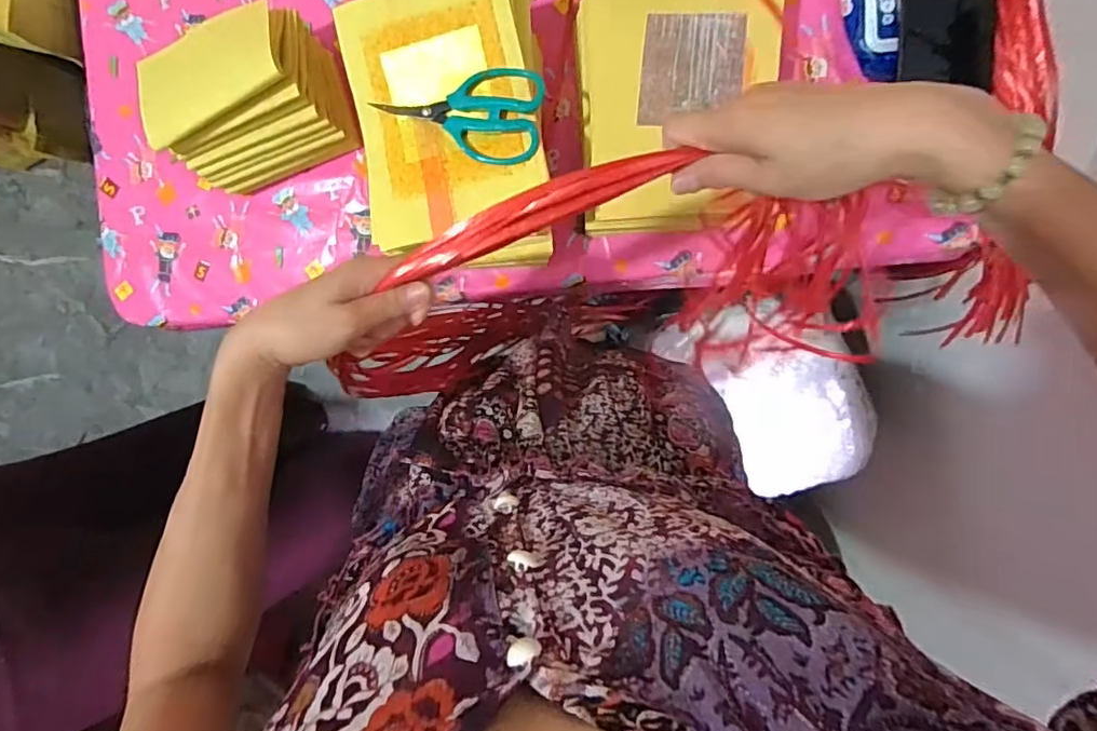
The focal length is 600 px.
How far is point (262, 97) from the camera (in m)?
0.558
